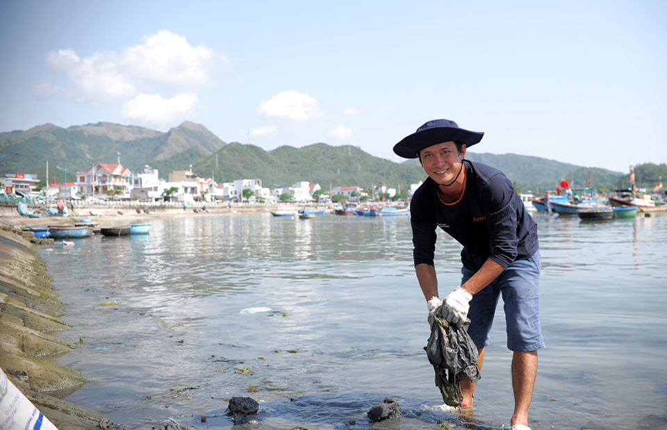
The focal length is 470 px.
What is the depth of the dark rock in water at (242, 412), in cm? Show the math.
Edge pixels: (227, 409), (258, 409)
Actual size ≈ 28.6 cm
Size in pixels = 258 − 227 = 31 px
Distance from the camera = focal length × actual size ÷ size in pixels = 470 × 28.6 ÷ 31 = 433.6 cm
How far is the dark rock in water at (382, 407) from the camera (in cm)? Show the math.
Edge pixels: (367, 416), (400, 408)
Actual size ≈ 30.0 cm
Size in pixels = √((400 − 367)² + (416 − 408)²) = 34 px
Distance from the camera = focal length × actual size ÷ size in pixels = 470 × 30.0 ÷ 34 = 414.7 cm
